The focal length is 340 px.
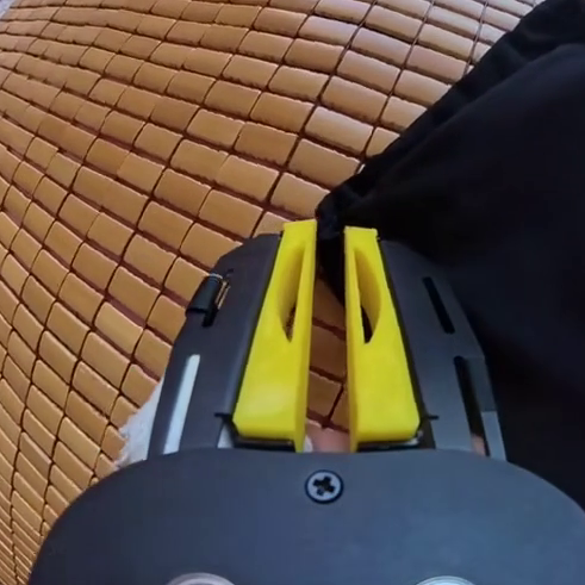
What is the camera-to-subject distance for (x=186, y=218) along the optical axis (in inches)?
7.58

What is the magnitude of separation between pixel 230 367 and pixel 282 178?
13.3 cm

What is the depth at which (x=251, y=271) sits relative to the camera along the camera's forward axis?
0.100 meters

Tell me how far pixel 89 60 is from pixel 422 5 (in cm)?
28.8

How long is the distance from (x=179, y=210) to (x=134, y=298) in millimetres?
61

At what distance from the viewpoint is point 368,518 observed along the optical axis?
48 millimetres

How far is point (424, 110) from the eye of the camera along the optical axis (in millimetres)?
168

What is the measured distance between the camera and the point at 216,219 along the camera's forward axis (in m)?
0.189

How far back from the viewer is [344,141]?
177mm

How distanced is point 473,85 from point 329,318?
0.548ft

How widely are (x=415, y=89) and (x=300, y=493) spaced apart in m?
0.209

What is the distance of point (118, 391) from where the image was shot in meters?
0.197

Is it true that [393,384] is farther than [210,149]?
No

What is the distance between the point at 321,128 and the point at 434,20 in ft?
0.405

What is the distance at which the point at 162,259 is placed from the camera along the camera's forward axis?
19.4 centimetres

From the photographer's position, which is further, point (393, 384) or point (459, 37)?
point (459, 37)

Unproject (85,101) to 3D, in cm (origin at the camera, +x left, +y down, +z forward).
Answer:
(17.8, -14.4, 21.9)

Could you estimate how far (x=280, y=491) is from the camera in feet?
0.173

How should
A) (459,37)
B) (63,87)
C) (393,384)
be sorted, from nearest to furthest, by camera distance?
(393,384) < (459,37) < (63,87)

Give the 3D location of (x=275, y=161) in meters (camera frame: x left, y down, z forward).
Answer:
(0.011, -0.075, 0.184)

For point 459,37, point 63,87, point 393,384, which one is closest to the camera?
point 393,384

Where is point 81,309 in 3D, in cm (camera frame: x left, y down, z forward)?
(14.1, 1.7, 20.5)
